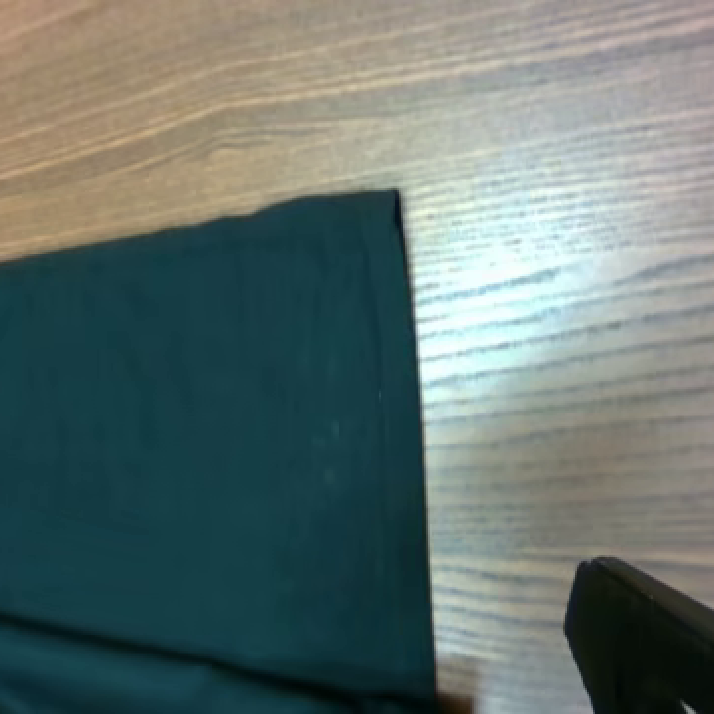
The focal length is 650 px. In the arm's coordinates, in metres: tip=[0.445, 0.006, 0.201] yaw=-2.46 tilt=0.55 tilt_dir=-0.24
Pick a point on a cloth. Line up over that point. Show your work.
Cloth: pixel (110, 417)
Going straight down, the gripper lands at: (431, 431)
Offset right in the image ≈ -0.174 m
Offset up in the image ≈ -0.002 m
Image right, in the arm's axes = (cos(yaw), sin(yaw)) = (cos(-2.46), sin(-2.46)) = (-0.777, -0.630)
Image up, in the arm's axes = (-sin(yaw), cos(yaw)) = (0.630, -0.777)
Move = offset right · image right + offset up · image up = -0.174 · (-0.777, -0.630) + (-0.002) · (0.630, -0.777) = (0.134, 0.111) m
New position = tip + move = (0.445, 0.006) + (0.134, 0.111) = (0.579, 0.117) m
Distance to move = √(0.134² + 0.111²) = 0.174 m
Lined up to begin with (within 0.02 m)? 0.174 ≥ 0.02, so no
